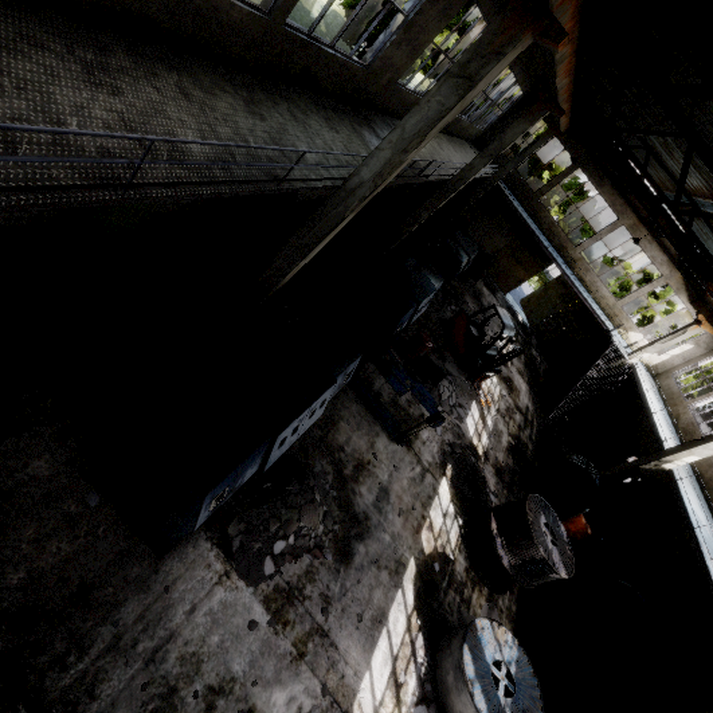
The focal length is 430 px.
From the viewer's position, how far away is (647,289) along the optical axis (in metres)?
25.6

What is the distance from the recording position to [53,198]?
3287mm

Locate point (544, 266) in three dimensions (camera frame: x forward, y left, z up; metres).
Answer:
(27.62, -11.87, 5.72)

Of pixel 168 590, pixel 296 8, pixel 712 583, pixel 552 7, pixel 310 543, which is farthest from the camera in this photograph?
pixel 296 8

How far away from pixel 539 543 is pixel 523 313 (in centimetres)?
2361

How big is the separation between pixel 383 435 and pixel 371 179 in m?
6.83

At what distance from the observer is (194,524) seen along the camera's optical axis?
5746 mm

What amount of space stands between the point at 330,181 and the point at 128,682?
7.83 metres

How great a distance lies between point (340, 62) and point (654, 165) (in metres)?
17.3

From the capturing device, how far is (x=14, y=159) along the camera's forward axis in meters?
2.74

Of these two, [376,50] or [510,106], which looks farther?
[510,106]

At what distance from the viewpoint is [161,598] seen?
6.10 m

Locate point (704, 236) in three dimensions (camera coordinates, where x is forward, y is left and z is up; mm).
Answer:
(20678, -16235, 5607)

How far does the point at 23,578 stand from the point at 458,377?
1454 centimetres

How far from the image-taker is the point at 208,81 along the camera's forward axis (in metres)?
6.15

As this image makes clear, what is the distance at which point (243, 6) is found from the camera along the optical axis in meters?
6.11

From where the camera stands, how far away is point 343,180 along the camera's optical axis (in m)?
7.89

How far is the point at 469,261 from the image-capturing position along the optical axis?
68.3 feet

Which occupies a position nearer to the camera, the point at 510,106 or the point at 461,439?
the point at 461,439

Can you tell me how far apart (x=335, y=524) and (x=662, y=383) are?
2483cm

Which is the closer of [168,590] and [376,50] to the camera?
[168,590]

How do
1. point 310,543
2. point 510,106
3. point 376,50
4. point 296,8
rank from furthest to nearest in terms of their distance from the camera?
1. point 296,8
2. point 510,106
3. point 376,50
4. point 310,543

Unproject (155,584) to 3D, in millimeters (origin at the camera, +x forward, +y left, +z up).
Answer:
(6121, 2887, -3261)
